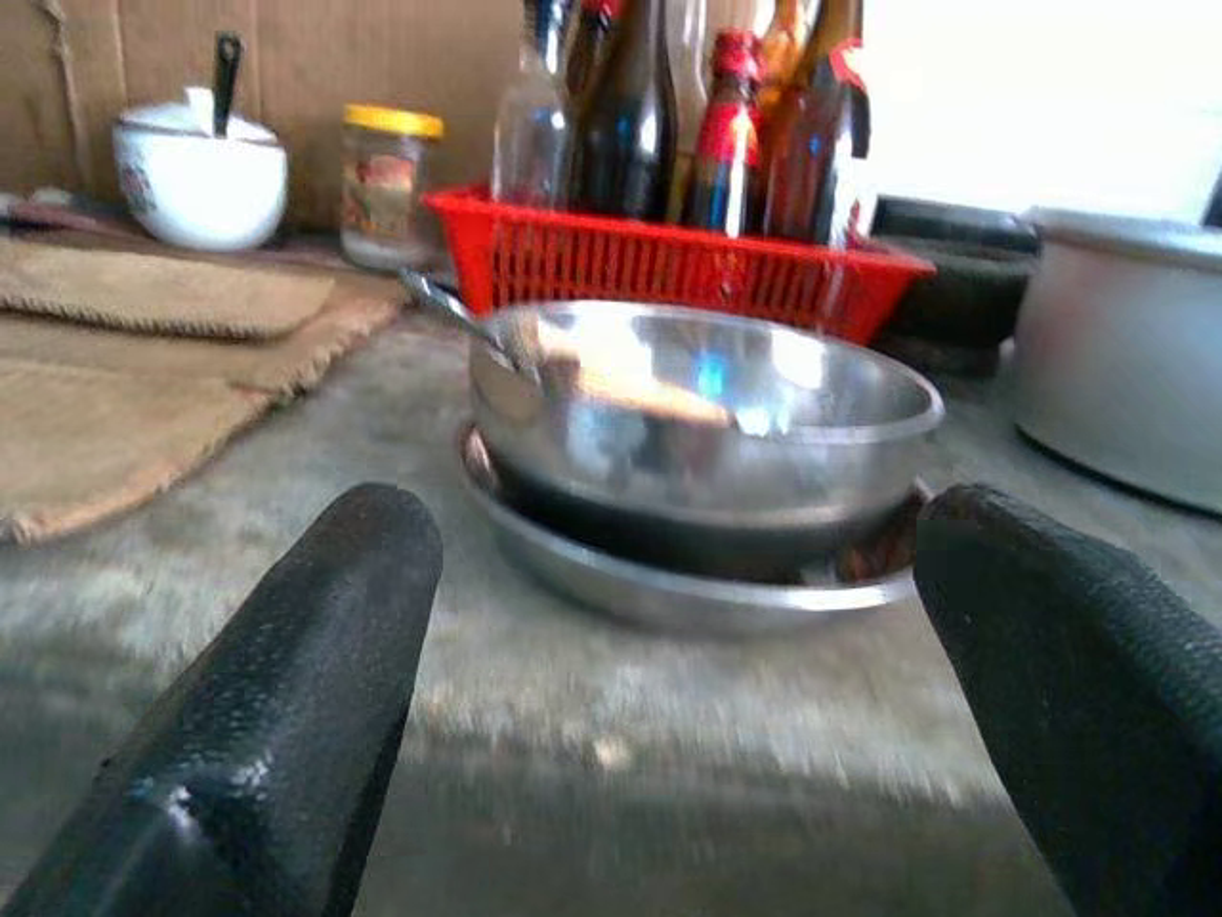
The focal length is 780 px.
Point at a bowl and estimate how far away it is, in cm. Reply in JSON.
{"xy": [684, 495], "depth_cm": 20.3}
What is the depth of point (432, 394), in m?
0.38
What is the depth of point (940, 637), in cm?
9.6
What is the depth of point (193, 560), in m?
0.22
